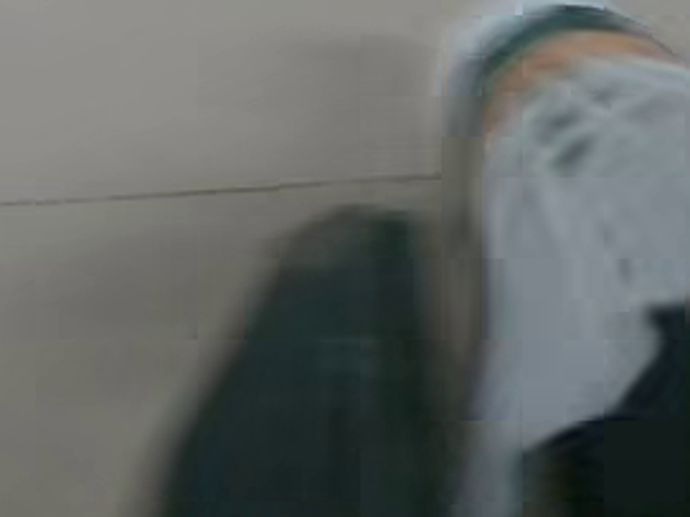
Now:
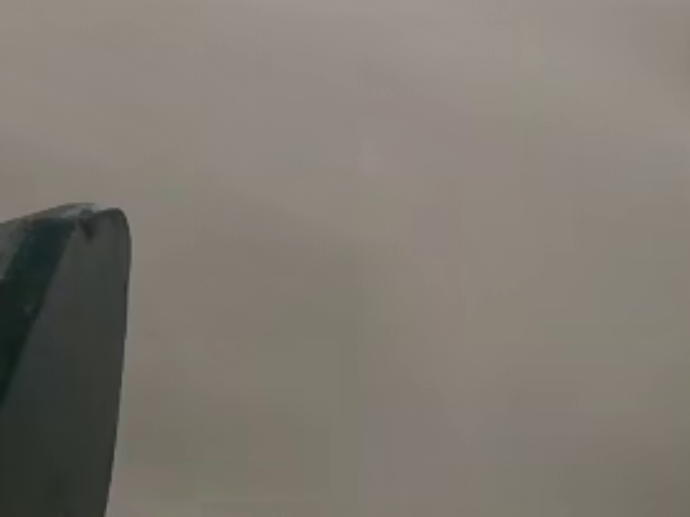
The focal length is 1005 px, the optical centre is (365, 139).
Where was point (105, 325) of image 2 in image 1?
on the gripper
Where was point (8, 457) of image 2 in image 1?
on the gripper
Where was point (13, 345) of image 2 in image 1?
on the gripper
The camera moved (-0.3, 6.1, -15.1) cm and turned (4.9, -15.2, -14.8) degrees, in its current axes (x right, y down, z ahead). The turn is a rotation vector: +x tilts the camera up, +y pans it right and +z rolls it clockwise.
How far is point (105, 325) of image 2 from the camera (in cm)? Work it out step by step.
In image 1: it moves with the camera, so can't triangulate
Depth by eye ≈ 9.1 cm
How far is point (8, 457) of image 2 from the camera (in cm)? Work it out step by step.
In image 1: it moves with the camera, so can't triangulate
Depth by eye ≈ 6.5 cm
